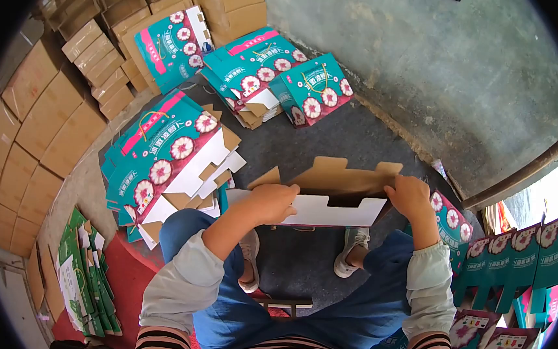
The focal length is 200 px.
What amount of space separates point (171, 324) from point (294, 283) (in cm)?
56.2

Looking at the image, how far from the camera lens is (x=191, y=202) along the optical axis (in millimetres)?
601

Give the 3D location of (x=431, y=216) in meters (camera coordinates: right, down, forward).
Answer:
(0.258, 0.067, 0.260)

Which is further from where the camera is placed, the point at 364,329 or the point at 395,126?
the point at 395,126

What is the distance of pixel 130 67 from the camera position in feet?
2.755

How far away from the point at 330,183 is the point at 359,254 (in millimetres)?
373

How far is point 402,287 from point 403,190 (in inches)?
7.76

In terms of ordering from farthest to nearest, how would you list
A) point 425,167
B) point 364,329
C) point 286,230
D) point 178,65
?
point 178,65 → point 425,167 → point 286,230 → point 364,329

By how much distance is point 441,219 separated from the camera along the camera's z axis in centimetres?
61.5

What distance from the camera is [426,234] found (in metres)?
0.251

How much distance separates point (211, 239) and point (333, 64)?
3.012 ft

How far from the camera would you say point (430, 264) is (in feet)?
0.757

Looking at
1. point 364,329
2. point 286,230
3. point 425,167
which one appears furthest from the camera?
point 425,167

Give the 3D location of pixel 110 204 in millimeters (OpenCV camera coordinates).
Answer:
(-696, 115, 600)

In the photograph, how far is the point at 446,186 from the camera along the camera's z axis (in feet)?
2.503

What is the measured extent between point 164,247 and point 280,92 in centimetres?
77.4

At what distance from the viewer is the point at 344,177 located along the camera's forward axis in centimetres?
39.9

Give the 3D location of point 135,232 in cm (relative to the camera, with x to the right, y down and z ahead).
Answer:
(-56.8, 22.1, 61.5)

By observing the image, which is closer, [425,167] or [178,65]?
[425,167]

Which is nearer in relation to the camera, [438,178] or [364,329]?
[364,329]

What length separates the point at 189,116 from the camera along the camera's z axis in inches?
27.49

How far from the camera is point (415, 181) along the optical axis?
12.36 inches

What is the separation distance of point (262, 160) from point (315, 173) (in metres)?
0.506
